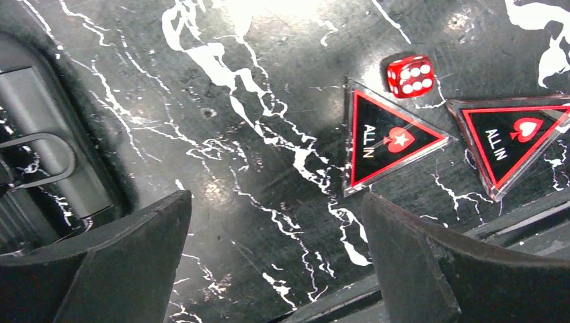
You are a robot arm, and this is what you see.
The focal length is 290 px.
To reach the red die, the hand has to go right.
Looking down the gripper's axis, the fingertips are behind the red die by 43 mm.
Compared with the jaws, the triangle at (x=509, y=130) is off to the right.
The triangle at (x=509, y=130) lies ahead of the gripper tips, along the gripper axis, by 33 mm.
